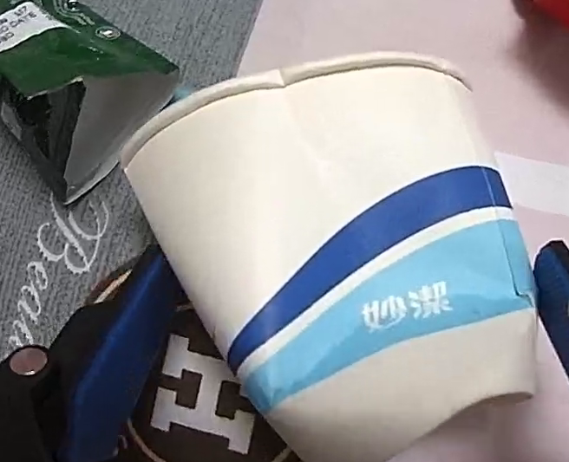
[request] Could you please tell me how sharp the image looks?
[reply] The image is a little soft, but the main objects are still easy to make out.
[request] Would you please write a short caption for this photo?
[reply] A dented paper cup with blue stripes between two gripper fingers.
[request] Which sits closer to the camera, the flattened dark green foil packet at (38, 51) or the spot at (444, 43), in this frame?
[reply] flattened dark green foil packet at (38, 51)
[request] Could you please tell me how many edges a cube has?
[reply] A cube has twelve edges.
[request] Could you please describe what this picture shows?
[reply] A slightly crumpled white paper cup with dark and light blue bands is tilted between black and blue gripper fingers, above a grey and pale pink surface with an opened green packet nearby.
